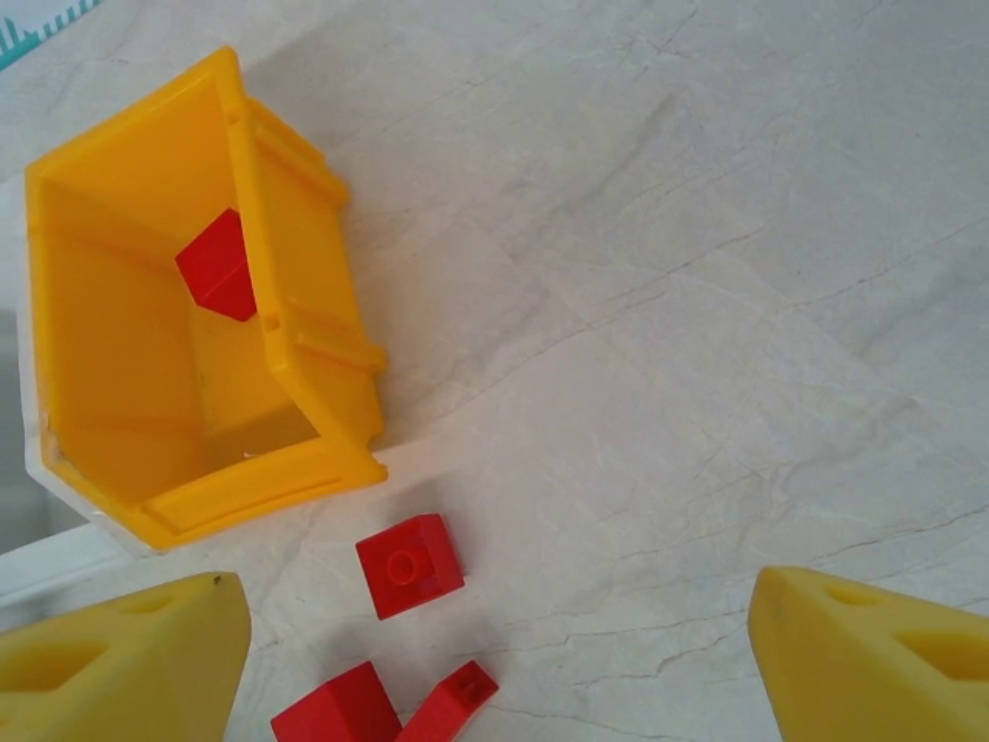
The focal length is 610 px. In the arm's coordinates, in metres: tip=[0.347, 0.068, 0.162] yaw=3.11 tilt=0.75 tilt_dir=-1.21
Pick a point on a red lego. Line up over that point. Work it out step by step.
Red lego: pixel (218, 268)
Going straight down, the gripper lands at: (629, 545)
Gap right in the picture ~ -0.176 m
Gap up in the picture ~ 0.126 m
Picture right, in the arm's axes = (cos(yaw), sin(yaw)) = (cos(3.11), sin(3.11)) = (-1.000, 0.032)
Picture up, in the arm's axes = (-sin(yaw), cos(yaw)) = (-0.032, -1.000)
Move = gap right * picture right + gap up * picture up = -0.176 * (-1.000, 0.032) + 0.126 * (-0.032, -1.000) = (0.172, -0.132) m
Target = tip + move = (0.347, 0.068) + (0.172, -0.132) = (0.519, -0.064) m
Length of the move = sqrt(0.172**2 + (-0.132)**2) = 0.217 m
Lined up before moving (within 0.02 m)? 0.217 >= 0.02, so no
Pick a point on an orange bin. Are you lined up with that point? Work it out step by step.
Orange bin: pixel (295, 309)
Going straight down, the gripper lands at: (629, 545)
Gap right in the picture ~ -0.104 m
Gap up in the picture ~ 0.086 m
Picture right, in the arm's axes = (cos(yaw), sin(yaw)) = (cos(3.11), sin(3.11)) = (-1.000, 0.032)
Picture up, in the arm's axes = (-sin(yaw), cos(yaw)) = (-0.032, -1.000)
Move = gap right * picture right + gap up * picture up = -0.104 * (-1.000, 0.032) + 0.086 * (-0.032, -1.000) = (0.101, -0.089) m
Target = tip + move = (0.347, 0.068) + (0.101, -0.089) = (0.448, -0.021) m
Length of the move = sqrt(0.101**2 + (-0.089)**2) = 0.135 m
Lined up (within 0.02 m)? 0.135 >= 0.02, so no
